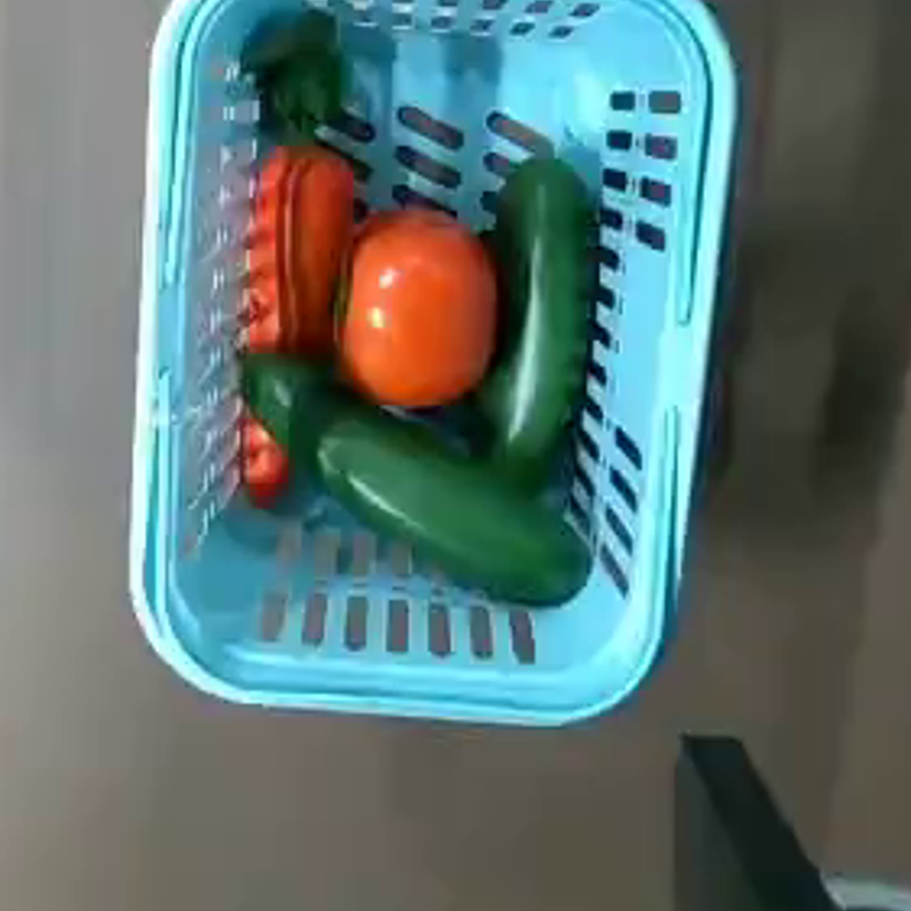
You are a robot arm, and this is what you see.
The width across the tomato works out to 64 millimetres.
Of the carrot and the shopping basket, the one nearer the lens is the shopping basket.
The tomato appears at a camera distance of 513 millimetres.
